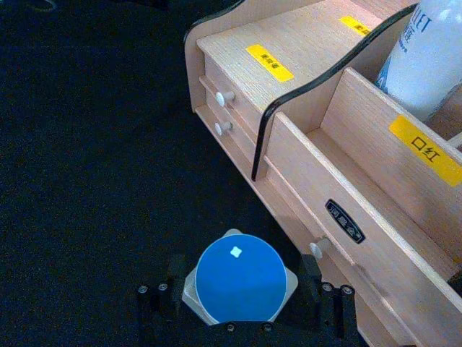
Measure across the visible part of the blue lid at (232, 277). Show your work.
Physical size ≈ 5.2 cm
Edge pixels: (195, 279), (285, 276)
Apparent size = √((285 − 195)² + (279 − 276)²) = 90 px
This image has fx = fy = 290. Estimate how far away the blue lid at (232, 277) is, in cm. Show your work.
Distance = focal length × physical size ÷ apparent size = 290 × 5.2 ÷ 90 = 16.8 cm
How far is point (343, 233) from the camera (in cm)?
17.7
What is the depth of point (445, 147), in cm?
15.7
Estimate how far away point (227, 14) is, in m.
0.24
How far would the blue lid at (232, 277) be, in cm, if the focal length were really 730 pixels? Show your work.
Distance = focal length × physical size ÷ apparent size = 730 × 5.2 ÷ 90 = 42.2 cm
